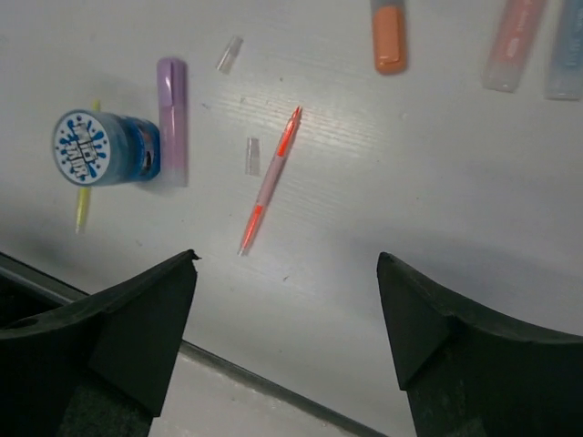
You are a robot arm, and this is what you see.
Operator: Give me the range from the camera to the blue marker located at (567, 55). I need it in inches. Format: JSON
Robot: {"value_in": 10}
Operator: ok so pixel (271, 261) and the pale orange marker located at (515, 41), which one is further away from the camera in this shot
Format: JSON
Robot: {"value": "pixel (271, 261)"}
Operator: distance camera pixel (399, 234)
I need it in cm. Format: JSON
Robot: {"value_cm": 30}
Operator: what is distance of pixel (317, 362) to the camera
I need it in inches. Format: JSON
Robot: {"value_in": 13}
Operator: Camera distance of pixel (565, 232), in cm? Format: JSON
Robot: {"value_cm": 27}
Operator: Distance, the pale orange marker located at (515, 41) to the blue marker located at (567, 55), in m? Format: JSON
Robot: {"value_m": 0.04}
